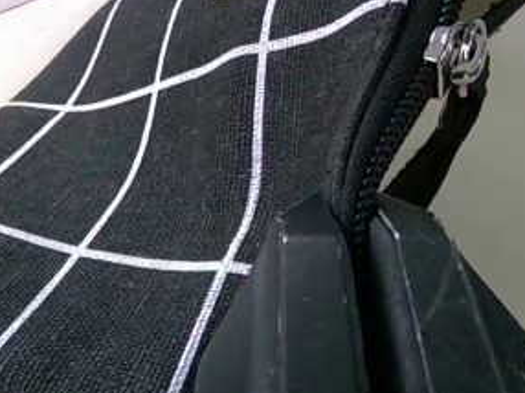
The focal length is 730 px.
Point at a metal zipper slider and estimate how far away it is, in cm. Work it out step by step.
Position in the image: (457, 48)
Opposite edges: (451, 26), (467, 94)
Apparent size = sqrt((467 - 451)^2 + (94 - 26)^2) = 70 px
Actual size: about 1.0 cm
Distance from the camera = focal length * actual size / apparent size = 730 * 1.0 / 70 = 10.4 cm
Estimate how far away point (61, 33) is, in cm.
21.9
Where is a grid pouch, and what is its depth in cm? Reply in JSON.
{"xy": [57, 269], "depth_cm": 13.2}
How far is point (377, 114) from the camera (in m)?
0.098
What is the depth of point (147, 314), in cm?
11.5
